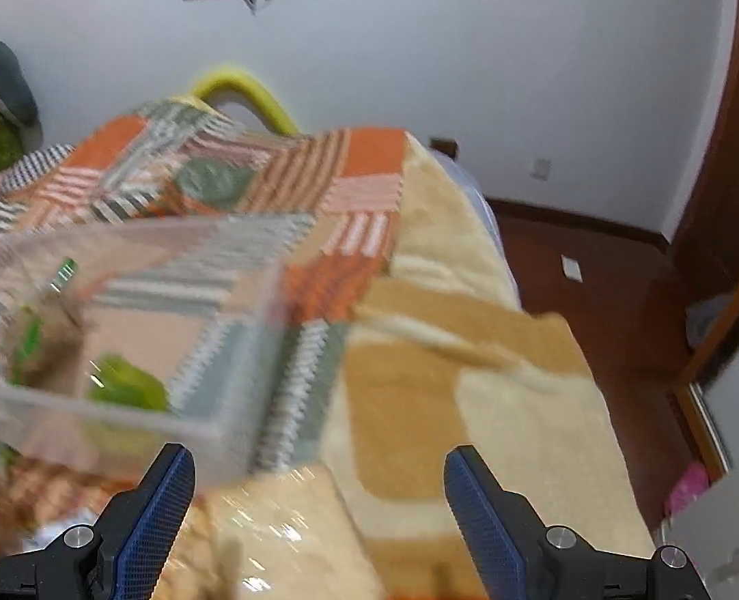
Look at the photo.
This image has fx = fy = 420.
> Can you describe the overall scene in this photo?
A bed in a room with pale walls and a dark reddish-brown floor is covered with patterned blankets. A clear plastic container with a green object and a clear package inside sits on it, near other items in shiny clear wrapping. Two black gripper fingers with blue ridged inner surfaces reach in from the bottom edge.
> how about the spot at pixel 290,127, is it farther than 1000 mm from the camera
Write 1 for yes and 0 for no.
1
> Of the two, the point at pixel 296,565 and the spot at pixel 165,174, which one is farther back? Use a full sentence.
Between the point at pixel 296,565 and the spot at pixel 165,174, the greater distance from the camera belongs to the spot at pixel 165,174.
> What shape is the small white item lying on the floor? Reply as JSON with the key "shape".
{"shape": "rectangular"}
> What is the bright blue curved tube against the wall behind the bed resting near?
The curved tube is yellow, not blue; it's near the patchwork blanket.
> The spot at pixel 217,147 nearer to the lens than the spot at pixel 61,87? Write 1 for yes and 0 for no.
1
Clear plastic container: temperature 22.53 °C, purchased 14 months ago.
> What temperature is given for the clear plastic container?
The clear plastic container's temperature is given as 22.53 °C.
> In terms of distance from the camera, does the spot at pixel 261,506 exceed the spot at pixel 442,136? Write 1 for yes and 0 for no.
0
